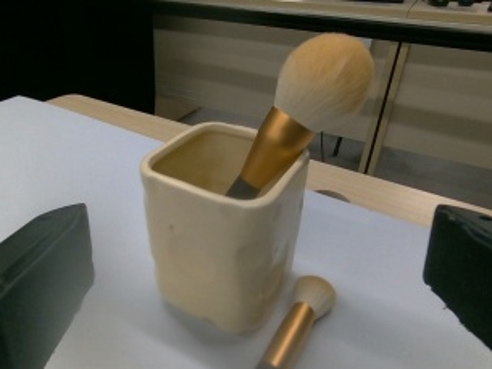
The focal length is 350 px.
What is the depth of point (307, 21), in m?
0.957
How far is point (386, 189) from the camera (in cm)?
40.9
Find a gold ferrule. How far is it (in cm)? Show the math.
Position in the image: (283, 137)
Edge pixels: (250, 185), (294, 119)
Apparent span = √((294 − 250)² + (185 − 119)²) = 79 px
Physical span ≈ 4.6 cm
Distance from the camera = focal length × physical span / apparent span = 350 × 4.6 / 79 = 20.4 cm
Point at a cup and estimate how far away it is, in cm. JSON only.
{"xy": [221, 237], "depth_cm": 17.8}
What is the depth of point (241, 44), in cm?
146.4
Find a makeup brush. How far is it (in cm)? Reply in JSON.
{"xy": [328, 68], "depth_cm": 17.3}
